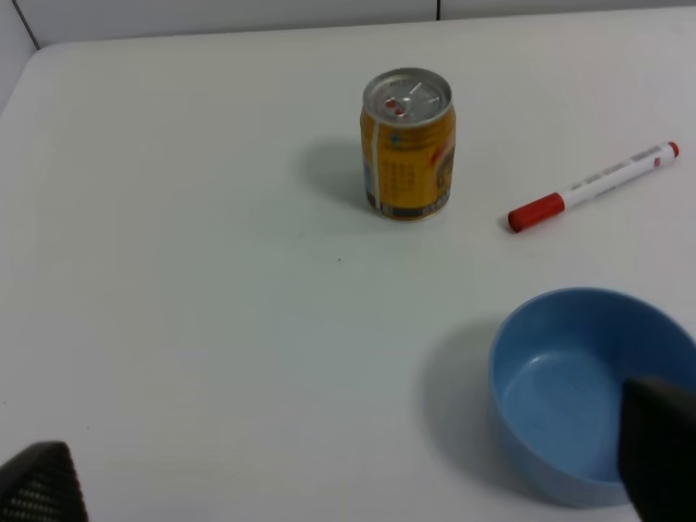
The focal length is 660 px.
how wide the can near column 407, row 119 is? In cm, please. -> Probably around 6.4 centimeters.
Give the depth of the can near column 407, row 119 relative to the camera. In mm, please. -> 440 millimeters or so.
